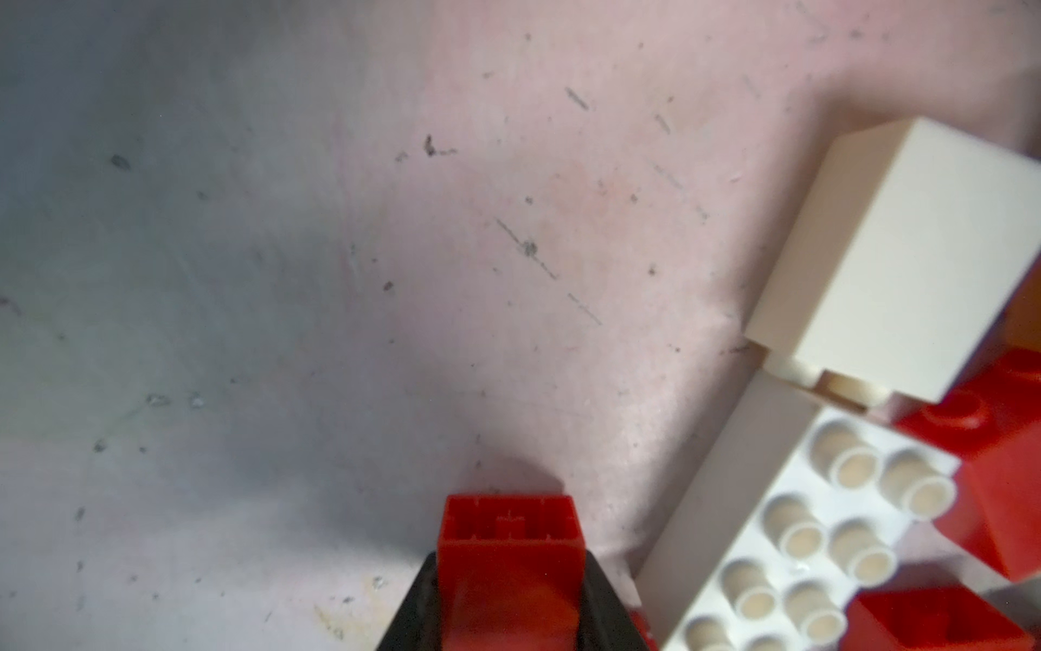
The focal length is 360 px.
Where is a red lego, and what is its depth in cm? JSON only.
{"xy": [511, 546], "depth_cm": 7.5}
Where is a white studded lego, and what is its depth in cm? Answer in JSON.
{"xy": [811, 486], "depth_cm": 7.1}
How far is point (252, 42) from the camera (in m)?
0.063
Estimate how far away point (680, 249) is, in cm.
7.3
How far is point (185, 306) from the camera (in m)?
0.077
